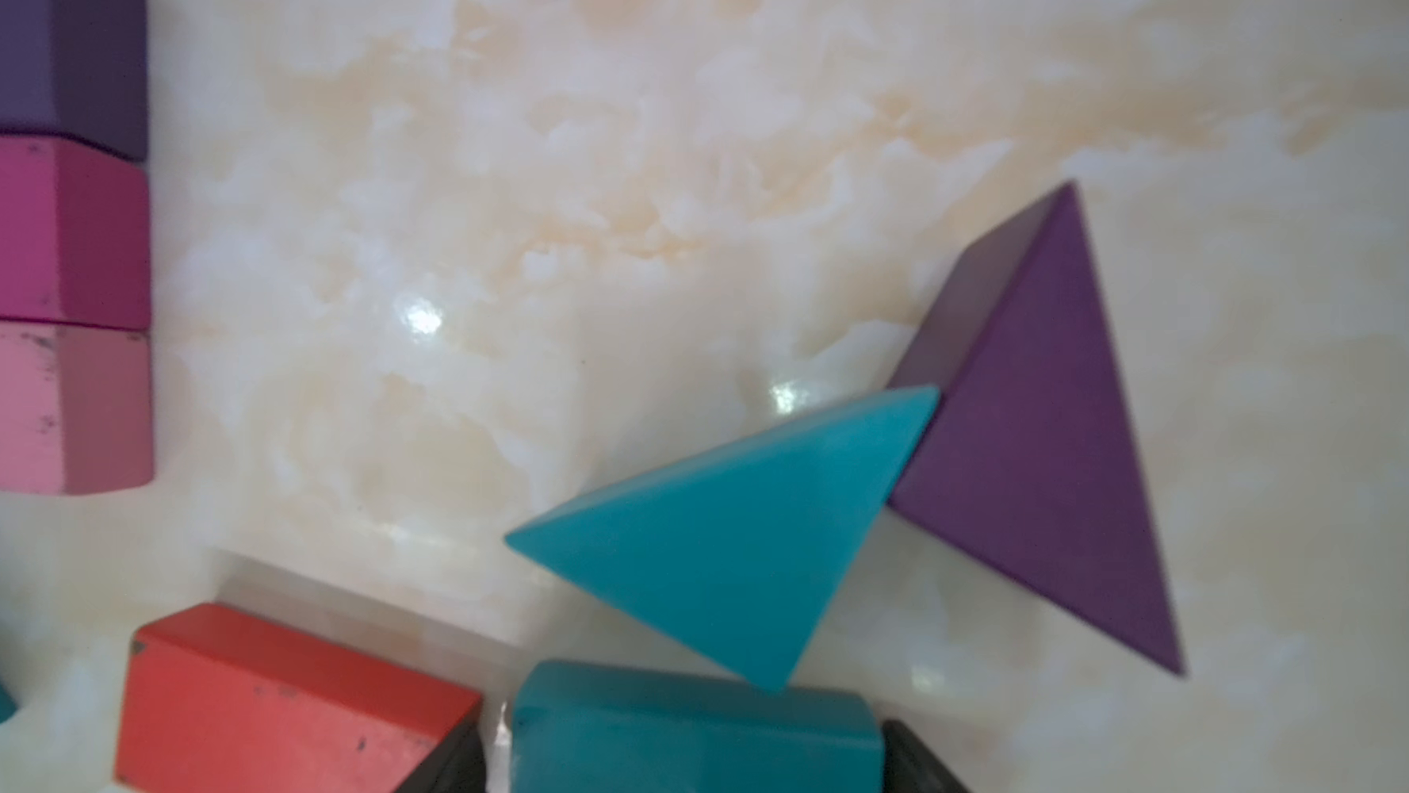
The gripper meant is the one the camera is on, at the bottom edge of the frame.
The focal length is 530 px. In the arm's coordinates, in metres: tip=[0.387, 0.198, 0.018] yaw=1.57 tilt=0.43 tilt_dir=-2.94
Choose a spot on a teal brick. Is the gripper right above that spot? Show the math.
Teal brick: pixel (693, 792)
Spot straight below the gripper: (681, 760)
Offset right in the picture ≈ 0.003 m
Offset up in the picture ≈ 0.000 m
Picture right, in the arm's axes = (cos(yaw), sin(yaw)) = (cos(1.57), sin(1.57)) = (0.001, 1.000)
Picture up, in the arm's axes = (-sin(yaw), cos(yaw)) = (-1.000, 0.001)
Move = offset right * picture right + offset up * picture up = 0.003 * (0.001, 1.000) + 0.000 * (-1.000, 0.001) = (0.000, 0.003) m
New position = tip + move = (0.387, 0.198) + (0.000, 0.003) = (0.387, 0.201) m
Distance to move = sqrt(0.000^2 + 0.003^2) = 0.003 m
Lined up (within 0.02 m)? 0.003 < 0.02, so yes
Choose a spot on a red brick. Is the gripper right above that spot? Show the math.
Red brick: pixel (281, 723)
Spot straight below the gripper: (681, 760)
Offset right in the picture ≈ -0.069 m
Offset up in the picture ≈ 0.007 m
Picture right, in the arm's axes = (cos(yaw), sin(yaw)) = (cos(1.57), sin(1.57)) = (0.001, 1.000)
Picture up, in the arm's axes = (-sin(yaw), cos(yaw)) = (-1.000, 0.001)
Move = offset right * picture right + offset up * picture up = -0.069 * (0.001, 1.000) + 0.007 * (-1.000, 0.001) = (-0.007, -0.069) m
New position = tip + move = (0.387, 0.198) + (-0.007, -0.069) = (0.380, 0.129) m
Distance to move = sqrt((-0.007)^2 + (-0.069)^2) = 0.069 m
Lined up (within 0.02 m)? 0.069 >= 0.02, so no
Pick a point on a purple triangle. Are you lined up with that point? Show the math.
Purple triangle: pixel (1039, 435)
Spot straight below the gripper: (681, 760)
Offset right in the picture ≈ 0.046 m
Offset up in the picture ≈ 0.055 m
Picture right, in the arm's axes = (cos(yaw), sin(yaw)) = (cos(1.57), sin(1.57)) = (0.001, 1.000)
Picture up, in the arm's axes = (-sin(yaw), cos(yaw)) = (-1.000, 0.001)
Move = offset right * picture right + offset up * picture up = 0.046 * (0.001, 1.000) + 0.055 * (-1.000, 0.001) = (-0.055, 0.046) m
New position = tip + move = (0.387, 0.198) + (-0.055, 0.046) = (0.332, 0.244) m
Distance to move = sqrt((-0.055)^2 + 0.046^2) = 0.072 m
Lined up (within 0.02 m)? 0.072 >= 0.02, so no
